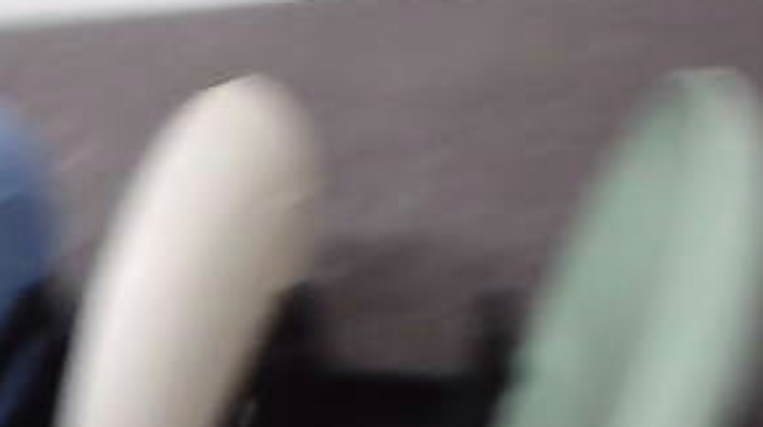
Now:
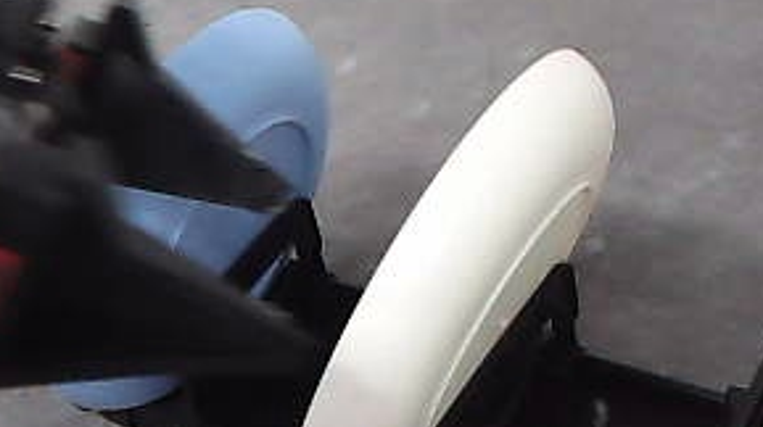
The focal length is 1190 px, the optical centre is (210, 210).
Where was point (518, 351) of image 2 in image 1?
[270, 374]
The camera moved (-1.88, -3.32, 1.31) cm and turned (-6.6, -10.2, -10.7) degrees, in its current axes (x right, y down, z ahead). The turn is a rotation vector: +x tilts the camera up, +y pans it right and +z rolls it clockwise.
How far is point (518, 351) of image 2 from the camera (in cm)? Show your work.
Match in image 1: (270, 374)
Lens distortion: small
With the camera's turn undone = (270, 374) rotated by (6.6, 10.2, 10.7) degrees = (464, 267)
Shift in y = 267 - 351 = -84 px
Pixels from centre = 267 - 210 = 57 px
Depth = (focal length * move down - pixels from centre * move ahead) / shift = (1190 * (-3.32) - 57 * 1.31) / (-84) = (-3950.8 - 74.67) / (-84) = -4025.47 / (-84) = 47.9 cm
